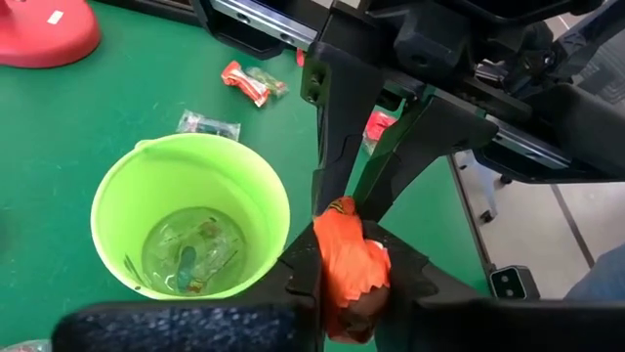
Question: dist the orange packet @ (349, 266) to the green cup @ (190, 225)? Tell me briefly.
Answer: About 12.3 inches apart.

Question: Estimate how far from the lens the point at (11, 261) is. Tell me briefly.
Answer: Approximately 11.2 inches.

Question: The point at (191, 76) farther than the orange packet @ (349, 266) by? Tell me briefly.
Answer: Roughly 15.4 inches.

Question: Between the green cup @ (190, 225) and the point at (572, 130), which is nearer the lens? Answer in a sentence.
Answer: The point at (572, 130) is the nearer one.

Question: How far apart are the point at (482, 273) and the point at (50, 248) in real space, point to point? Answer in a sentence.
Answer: My estimate is 20.7 inches.

